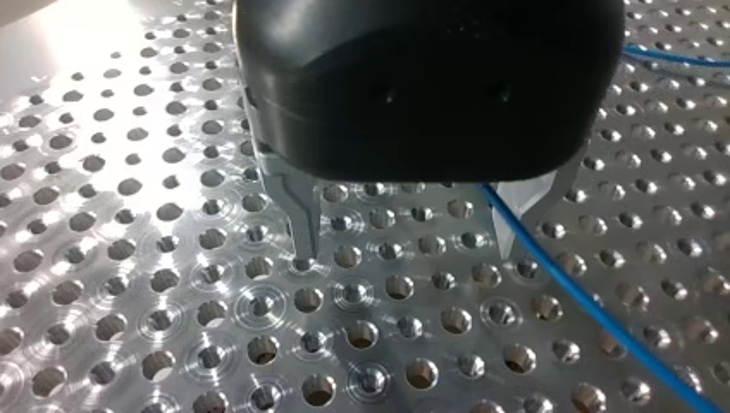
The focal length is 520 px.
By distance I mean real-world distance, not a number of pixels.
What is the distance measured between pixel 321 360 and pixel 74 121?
0.145 metres

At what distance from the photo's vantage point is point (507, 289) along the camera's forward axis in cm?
16.5

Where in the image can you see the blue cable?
(593,310)

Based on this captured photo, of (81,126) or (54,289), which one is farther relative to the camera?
(81,126)

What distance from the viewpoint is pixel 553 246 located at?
17.6 centimetres

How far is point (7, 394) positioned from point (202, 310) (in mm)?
54

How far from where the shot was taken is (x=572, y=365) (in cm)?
14.9

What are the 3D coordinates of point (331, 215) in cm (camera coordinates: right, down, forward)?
(-1.4, -0.2, 18.2)

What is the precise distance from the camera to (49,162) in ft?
0.641

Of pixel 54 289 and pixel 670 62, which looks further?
pixel 670 62

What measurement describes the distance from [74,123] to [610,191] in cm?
20.9

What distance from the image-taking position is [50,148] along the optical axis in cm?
20.0

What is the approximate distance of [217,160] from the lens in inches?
7.79

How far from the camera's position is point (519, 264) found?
0.172 m

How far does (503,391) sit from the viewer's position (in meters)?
0.144

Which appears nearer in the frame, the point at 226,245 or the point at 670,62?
the point at 226,245

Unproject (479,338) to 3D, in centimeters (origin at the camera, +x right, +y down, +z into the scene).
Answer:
(3.2, 3.4, 15.4)

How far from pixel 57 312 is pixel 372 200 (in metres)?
0.105
